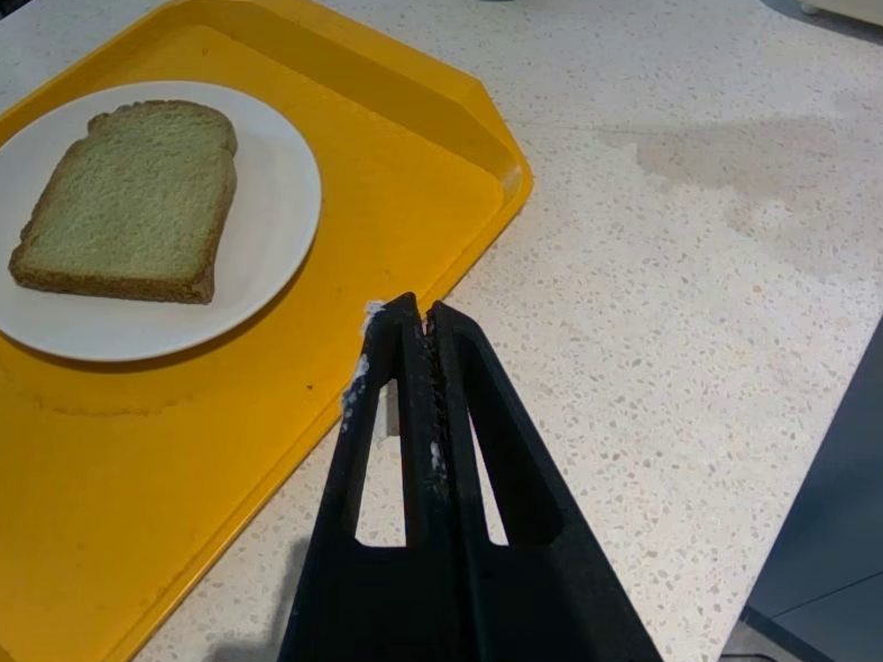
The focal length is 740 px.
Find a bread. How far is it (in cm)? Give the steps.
Position in the image: (122, 230)
Opposite edges: (45, 189), (229, 207)
Size in pixels = sqrt((229 - 45)^2 + (207 - 189)^2) = 185 px
Real size: about 10.2 cm
Distance from the camera = focal length * real size / size in pixels = 740 * 10.2 / 185 = 40.8 cm
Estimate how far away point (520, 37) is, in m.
0.516
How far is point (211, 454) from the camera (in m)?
0.352
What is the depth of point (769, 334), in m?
0.385
